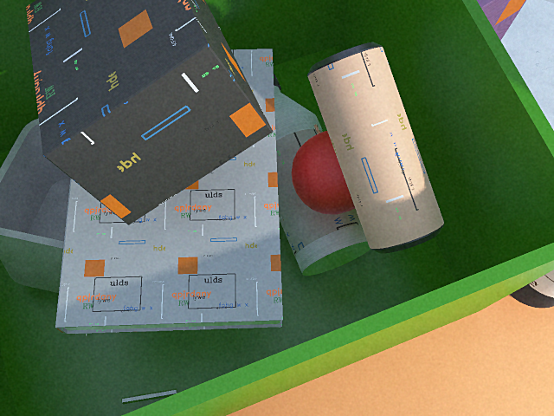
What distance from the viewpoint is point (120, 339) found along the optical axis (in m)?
0.54

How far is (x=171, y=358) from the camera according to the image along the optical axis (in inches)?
21.15

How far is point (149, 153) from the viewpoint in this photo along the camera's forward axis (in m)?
0.33

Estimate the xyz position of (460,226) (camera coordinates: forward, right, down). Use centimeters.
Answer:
(52.6, 14.9, 1.5)

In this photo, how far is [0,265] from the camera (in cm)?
55.6

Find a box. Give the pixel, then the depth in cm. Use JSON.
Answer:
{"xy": [138, 97], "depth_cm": 30.1}

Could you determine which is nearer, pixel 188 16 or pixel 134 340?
pixel 188 16

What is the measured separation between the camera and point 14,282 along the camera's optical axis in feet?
1.81

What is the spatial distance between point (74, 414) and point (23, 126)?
9.83 inches

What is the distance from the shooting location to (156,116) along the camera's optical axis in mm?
312

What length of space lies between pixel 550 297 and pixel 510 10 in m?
0.23

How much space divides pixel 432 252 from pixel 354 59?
0.24m

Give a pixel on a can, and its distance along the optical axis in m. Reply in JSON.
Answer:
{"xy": [376, 148], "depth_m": 0.413}

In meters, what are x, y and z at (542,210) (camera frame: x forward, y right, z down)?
(0.405, 0.166, 0.001)

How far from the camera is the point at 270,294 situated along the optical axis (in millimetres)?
396

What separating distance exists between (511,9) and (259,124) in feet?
0.85

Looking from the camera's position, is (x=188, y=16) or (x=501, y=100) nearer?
(x=188, y=16)

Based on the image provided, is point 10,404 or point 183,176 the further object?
point 10,404

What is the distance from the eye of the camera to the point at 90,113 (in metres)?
0.31
